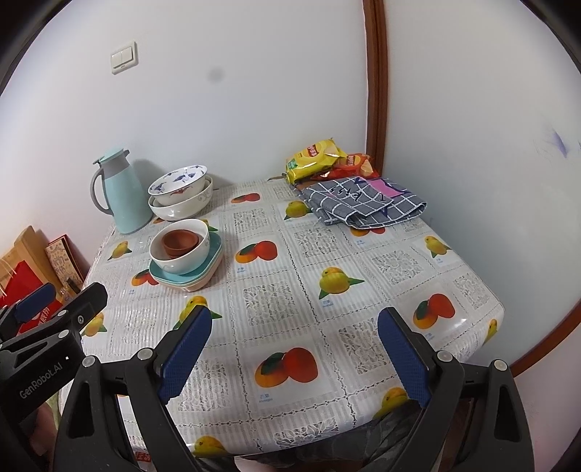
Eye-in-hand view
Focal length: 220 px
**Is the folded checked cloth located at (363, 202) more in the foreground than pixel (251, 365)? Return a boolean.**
false

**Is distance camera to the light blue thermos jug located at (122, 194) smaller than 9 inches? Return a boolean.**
false

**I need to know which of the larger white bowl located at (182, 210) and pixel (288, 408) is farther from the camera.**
the larger white bowl located at (182, 210)

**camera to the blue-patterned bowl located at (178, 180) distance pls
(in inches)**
Maybe 23.6 inches.

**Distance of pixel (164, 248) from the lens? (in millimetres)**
Around 366 millimetres.

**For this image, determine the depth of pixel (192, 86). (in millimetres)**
475 millimetres.

